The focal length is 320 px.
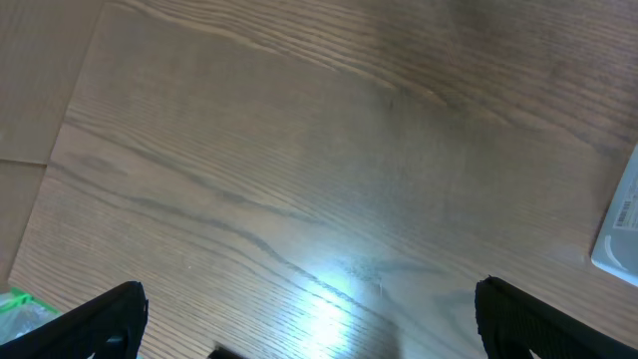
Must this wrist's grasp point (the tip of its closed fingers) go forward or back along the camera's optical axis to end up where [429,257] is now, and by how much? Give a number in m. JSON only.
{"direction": "forward", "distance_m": 0.283}

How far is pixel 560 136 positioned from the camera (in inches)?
14.04

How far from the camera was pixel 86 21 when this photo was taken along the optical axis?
46.9cm

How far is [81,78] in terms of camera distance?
482 millimetres

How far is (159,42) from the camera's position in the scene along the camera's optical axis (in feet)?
1.504

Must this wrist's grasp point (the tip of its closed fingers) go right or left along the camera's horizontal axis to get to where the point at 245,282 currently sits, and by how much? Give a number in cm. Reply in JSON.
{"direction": "left", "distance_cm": 9.7}

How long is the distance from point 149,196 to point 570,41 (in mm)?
559

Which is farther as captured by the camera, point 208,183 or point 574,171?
point 208,183

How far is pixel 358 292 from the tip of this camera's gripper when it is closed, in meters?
0.317

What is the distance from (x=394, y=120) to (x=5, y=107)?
19.95 inches

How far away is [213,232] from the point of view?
43.1 cm

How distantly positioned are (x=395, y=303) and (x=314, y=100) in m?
0.268

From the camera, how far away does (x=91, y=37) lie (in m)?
0.480

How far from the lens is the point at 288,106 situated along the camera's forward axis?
41.8 cm

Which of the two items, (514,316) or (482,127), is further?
(482,127)

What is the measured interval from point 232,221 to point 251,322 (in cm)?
13.2

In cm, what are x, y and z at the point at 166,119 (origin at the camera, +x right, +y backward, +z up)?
(-21.6, -45.2, 8.6)

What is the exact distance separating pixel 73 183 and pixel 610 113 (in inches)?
27.57

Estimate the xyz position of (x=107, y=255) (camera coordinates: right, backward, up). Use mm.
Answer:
(-308, -462, -109)

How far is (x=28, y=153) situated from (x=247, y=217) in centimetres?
34.1

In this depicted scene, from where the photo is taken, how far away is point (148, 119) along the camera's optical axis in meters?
0.457

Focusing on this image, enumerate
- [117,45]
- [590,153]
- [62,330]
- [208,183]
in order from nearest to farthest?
[62,330], [590,153], [208,183], [117,45]

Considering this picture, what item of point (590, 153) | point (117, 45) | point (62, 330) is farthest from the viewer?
point (117, 45)

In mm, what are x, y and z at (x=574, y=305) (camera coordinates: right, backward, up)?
(274, -347, -136)

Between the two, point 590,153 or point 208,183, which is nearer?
point 590,153

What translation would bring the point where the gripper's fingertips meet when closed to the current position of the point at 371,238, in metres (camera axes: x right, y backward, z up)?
(0.061, -0.296, -0.037)

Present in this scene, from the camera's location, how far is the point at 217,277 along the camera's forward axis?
16.81 inches
